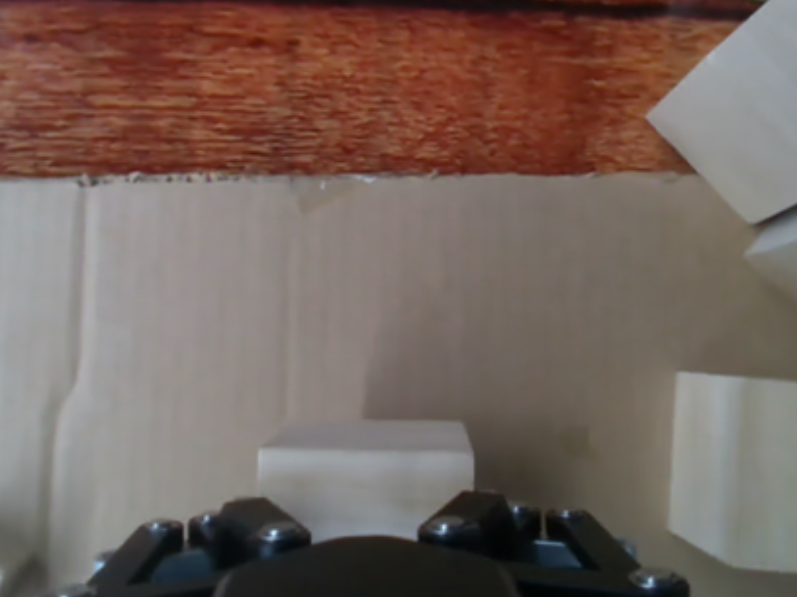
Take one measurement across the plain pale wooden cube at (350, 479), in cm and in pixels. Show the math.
Real span ≈ 5.9 cm
Edges: (259, 482), (472, 477)
Span in the image = √((472 − 259)² + (482 − 477)²) = 213 px
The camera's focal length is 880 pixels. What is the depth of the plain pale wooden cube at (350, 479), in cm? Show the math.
Distance from the camera = focal length × real span ÷ span in the image = 880 × 5.9 ÷ 213 = 24.4 cm
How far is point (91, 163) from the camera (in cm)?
35.2
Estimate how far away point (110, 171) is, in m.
0.353
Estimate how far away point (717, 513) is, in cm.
29.6
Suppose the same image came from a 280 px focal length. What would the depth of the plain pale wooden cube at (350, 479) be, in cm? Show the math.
Distance from the camera = focal length × real span ÷ span in the image = 280 × 5.9 ÷ 213 = 7.8 cm
